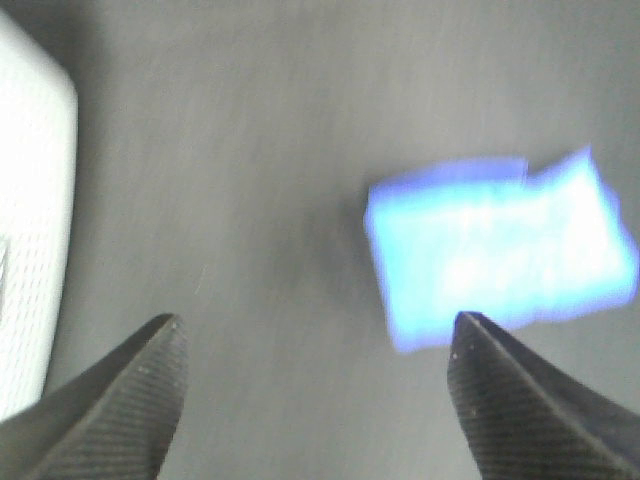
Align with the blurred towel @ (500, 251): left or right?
Confirmed: right.

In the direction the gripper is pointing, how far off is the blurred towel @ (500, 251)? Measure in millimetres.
246 mm.

